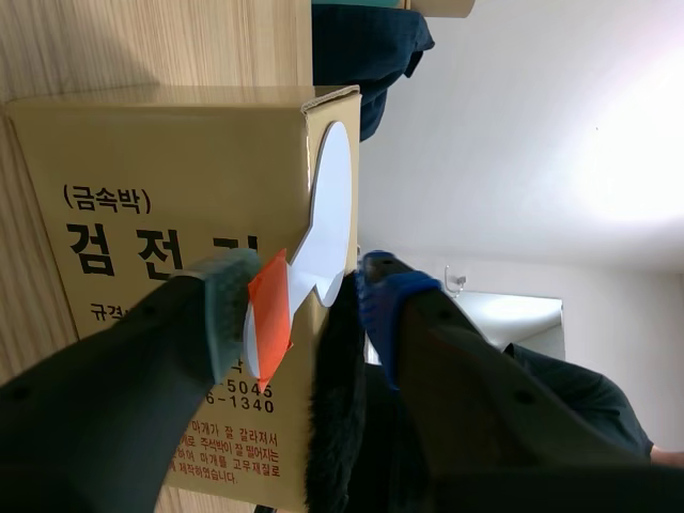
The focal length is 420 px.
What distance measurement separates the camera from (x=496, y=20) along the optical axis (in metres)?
1.065

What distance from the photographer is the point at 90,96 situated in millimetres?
151

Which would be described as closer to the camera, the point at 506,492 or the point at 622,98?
the point at 506,492

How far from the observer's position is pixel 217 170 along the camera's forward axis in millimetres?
128

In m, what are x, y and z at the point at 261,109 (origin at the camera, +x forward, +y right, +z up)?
(0.120, -0.025, 0.042)

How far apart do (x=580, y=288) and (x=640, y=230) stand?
1.847 feet

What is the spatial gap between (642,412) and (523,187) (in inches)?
57.50

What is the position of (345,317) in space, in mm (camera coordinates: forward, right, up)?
(176, -1, -27)

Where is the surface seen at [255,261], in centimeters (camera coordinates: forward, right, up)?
(11.2, -2.5, -0.2)

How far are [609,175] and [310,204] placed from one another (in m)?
1.789

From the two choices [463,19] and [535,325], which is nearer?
[463,19]

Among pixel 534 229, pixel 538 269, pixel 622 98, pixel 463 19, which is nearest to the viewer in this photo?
pixel 463 19

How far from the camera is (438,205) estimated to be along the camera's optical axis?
1977 millimetres

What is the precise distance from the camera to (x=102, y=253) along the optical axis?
5.90 inches

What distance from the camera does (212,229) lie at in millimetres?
137

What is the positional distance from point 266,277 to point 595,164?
1738 mm

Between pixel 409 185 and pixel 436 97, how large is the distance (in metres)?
0.545

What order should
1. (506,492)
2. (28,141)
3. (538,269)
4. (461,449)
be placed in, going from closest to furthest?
(506,492)
(461,449)
(28,141)
(538,269)

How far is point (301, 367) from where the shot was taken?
15.4cm

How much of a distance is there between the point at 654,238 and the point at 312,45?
2.078m

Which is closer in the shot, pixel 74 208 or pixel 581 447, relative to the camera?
pixel 581 447

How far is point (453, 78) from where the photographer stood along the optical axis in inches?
49.57

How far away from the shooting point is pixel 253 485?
0.604 ft
